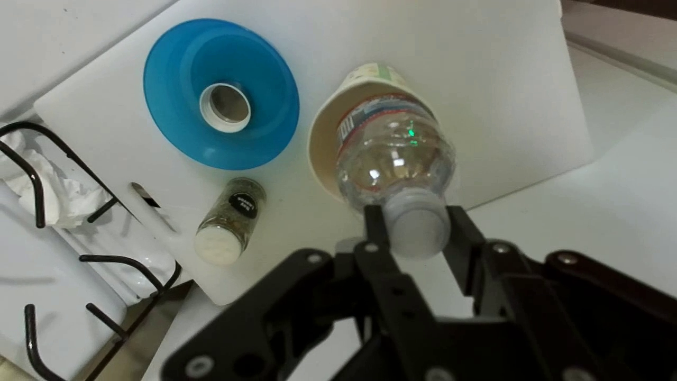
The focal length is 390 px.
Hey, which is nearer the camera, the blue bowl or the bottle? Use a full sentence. Depth-wise, of the blue bowl and the bottle, the nearer is the bottle.
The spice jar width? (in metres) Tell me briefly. For the spice jar, the width is 0.041 m.
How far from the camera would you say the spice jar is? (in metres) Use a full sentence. The picture puts the spice jar at a depth of 0.331 m.
